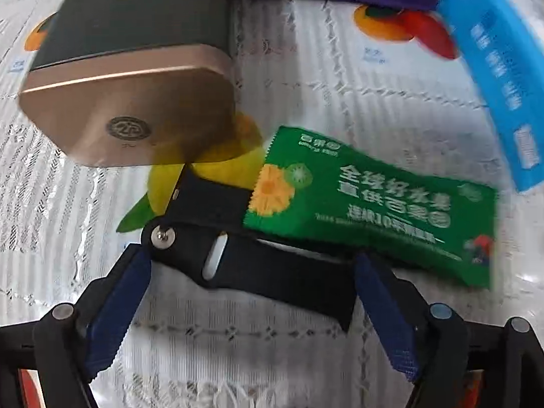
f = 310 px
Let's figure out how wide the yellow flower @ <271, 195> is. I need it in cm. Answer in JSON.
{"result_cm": 1.5}
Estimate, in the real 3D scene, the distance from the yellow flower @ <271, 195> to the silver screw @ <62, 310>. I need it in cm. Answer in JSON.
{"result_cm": 8.7}
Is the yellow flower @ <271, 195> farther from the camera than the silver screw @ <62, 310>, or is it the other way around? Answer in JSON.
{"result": "yellow flower"}
